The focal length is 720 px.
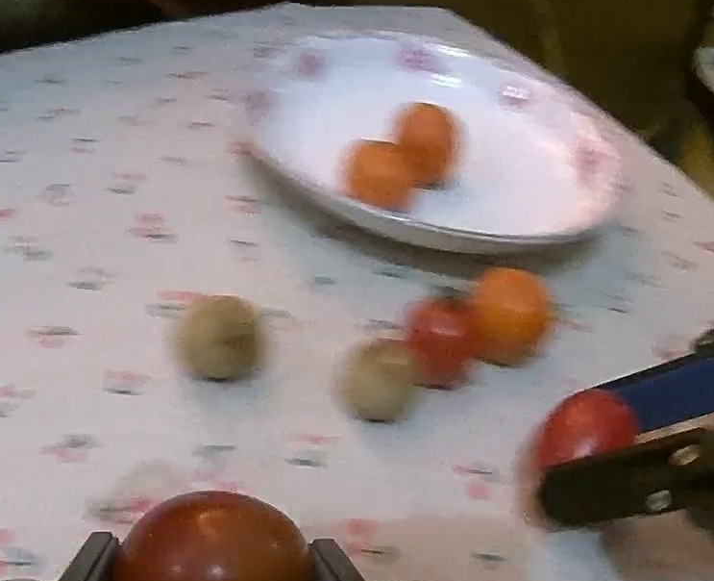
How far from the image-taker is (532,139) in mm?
359

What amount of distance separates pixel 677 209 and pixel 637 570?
22.8cm

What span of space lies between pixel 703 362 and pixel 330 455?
0.115 meters

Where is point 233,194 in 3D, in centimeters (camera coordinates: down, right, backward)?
(-4.1, -5.1, -30.0)

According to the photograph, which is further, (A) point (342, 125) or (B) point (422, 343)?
(A) point (342, 125)

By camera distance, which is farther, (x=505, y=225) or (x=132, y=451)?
(x=505, y=225)

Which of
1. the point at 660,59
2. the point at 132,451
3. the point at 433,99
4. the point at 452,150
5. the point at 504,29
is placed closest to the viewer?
the point at 132,451

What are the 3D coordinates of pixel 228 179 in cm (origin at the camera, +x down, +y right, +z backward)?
(-4.9, -5.5, -30.9)

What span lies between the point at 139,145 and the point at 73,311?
0.368 ft

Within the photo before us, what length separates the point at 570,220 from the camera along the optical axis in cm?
30.8

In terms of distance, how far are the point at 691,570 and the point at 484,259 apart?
0.149 metres

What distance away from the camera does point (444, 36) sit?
0.481m

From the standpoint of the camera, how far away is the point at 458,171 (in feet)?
1.097

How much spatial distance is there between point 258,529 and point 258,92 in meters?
0.242

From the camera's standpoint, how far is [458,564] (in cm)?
19.2

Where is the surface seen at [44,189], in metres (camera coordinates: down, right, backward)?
(-0.045, -0.130, -0.281)

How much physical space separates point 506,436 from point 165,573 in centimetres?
14.2

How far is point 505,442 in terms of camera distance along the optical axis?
9.01 inches

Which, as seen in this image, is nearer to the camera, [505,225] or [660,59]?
[505,225]

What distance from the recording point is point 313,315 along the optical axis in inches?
10.04

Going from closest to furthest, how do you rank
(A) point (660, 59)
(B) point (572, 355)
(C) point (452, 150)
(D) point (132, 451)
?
(D) point (132, 451) < (B) point (572, 355) < (C) point (452, 150) < (A) point (660, 59)

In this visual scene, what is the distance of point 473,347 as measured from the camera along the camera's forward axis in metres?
0.231

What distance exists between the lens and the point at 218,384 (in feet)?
0.732
